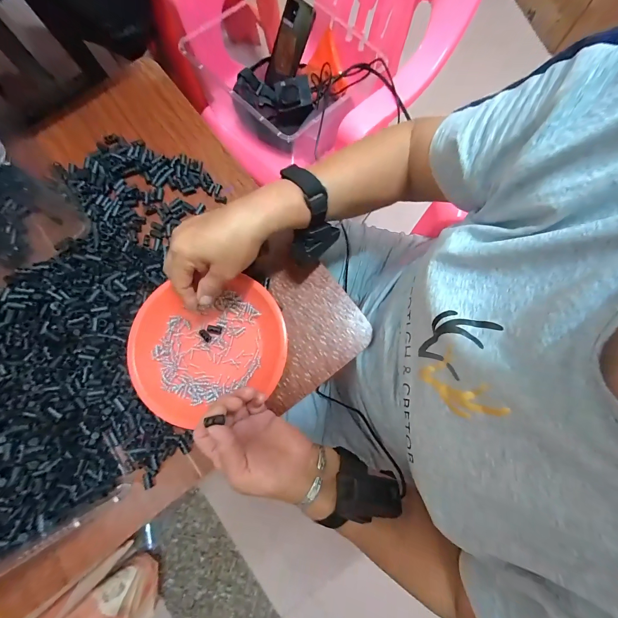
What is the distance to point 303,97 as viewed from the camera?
0.667 m

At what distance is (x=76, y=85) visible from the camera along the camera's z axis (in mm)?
507

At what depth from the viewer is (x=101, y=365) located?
379mm

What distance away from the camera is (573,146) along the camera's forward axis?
0.171 metres

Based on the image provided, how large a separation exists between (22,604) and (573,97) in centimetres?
71.4

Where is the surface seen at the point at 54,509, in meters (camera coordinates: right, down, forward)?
(-0.291, 0.230, 0.338)

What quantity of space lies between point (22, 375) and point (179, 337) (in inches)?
6.96

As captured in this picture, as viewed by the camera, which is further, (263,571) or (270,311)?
(263,571)

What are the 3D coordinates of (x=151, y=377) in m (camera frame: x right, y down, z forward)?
(-0.199, 0.087, 0.374)

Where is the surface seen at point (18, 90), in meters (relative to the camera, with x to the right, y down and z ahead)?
(-0.432, -0.324, 0.464)

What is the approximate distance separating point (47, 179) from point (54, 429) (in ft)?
1.139

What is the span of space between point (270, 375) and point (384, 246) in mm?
289

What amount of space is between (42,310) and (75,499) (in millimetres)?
235

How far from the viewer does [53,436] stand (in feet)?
1.106

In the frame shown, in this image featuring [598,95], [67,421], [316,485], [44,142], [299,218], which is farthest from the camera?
[44,142]

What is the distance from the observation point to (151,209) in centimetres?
43.2

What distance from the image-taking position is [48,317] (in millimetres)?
387

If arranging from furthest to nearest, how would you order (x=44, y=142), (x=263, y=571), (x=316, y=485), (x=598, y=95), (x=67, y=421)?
(x=263, y=571), (x=44, y=142), (x=67, y=421), (x=316, y=485), (x=598, y=95)

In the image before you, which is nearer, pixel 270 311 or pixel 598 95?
pixel 598 95

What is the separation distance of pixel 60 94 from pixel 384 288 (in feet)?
1.978

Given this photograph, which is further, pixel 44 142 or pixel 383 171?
pixel 44 142

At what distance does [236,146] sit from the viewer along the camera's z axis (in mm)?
692

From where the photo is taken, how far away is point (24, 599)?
0.353 m
